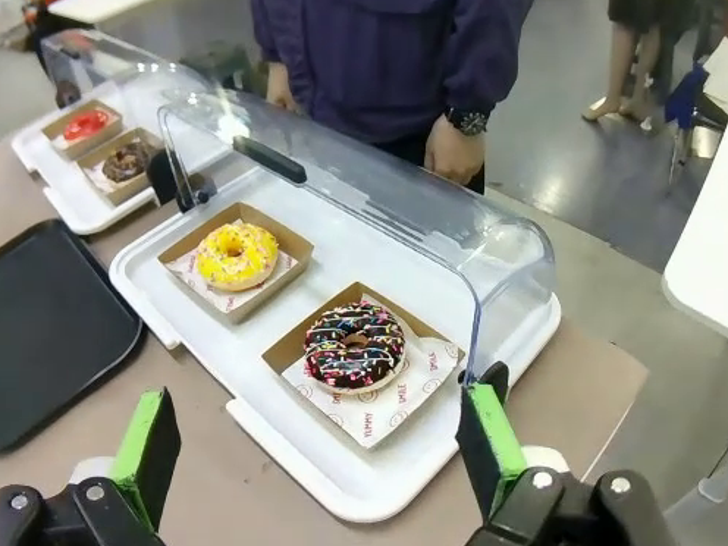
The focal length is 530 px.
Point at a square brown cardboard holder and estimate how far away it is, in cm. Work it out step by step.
Position in the image: (289, 242)
Endpoints: (192, 296), (279, 223)
Size in the image = √((279 − 192)² + (296 − 223)²) = 114 px
Real size ≈ 13.4 cm
Depth = focal length × real size / size in the image = 530 × 13.4 / 114 = 62.3 cm
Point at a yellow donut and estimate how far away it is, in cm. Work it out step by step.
Position in the image: (238, 254)
Endpoints: (197, 265), (276, 248)
Size in the image = √((276 − 197)² + (265 − 248)²) = 81 px
Real size ≈ 9.2 cm
Depth = focal length × real size / size in the image = 530 × 9.2 / 81 = 60.2 cm
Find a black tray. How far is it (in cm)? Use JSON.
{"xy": [33, 325], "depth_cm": 57.8}
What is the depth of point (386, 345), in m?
0.472
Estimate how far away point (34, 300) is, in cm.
61.0
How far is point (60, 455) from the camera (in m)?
0.445
